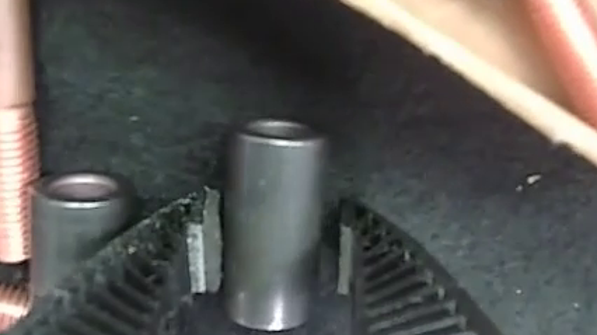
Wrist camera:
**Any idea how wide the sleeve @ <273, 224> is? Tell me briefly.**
That'd be about 1.8 centimetres.

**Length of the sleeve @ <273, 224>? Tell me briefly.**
About 3.8 centimetres, I think.

